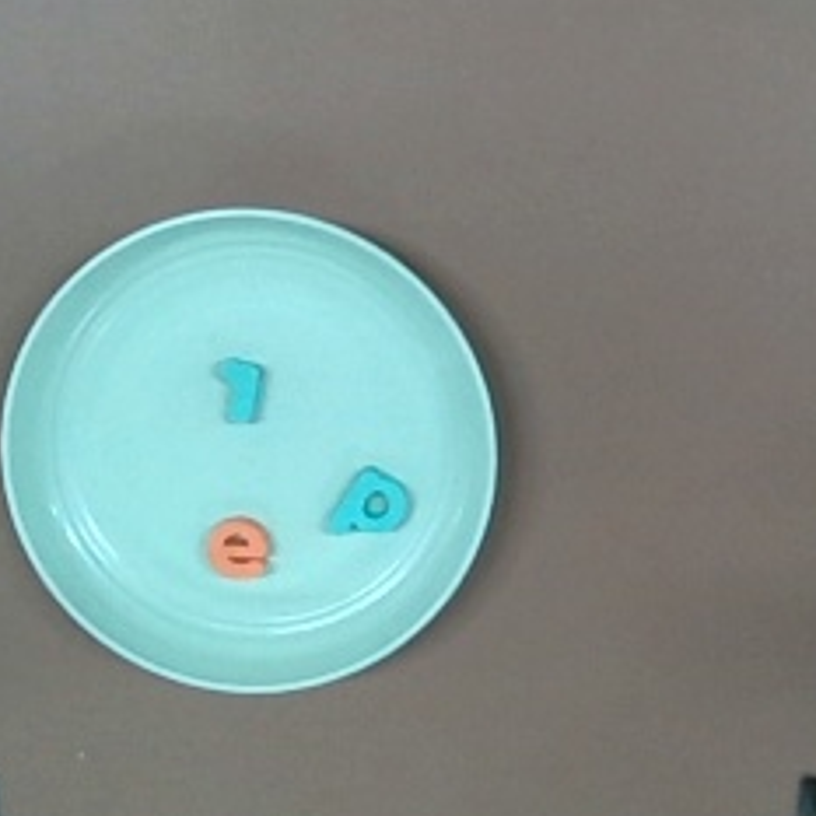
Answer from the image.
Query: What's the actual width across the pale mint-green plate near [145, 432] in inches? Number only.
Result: 7.8
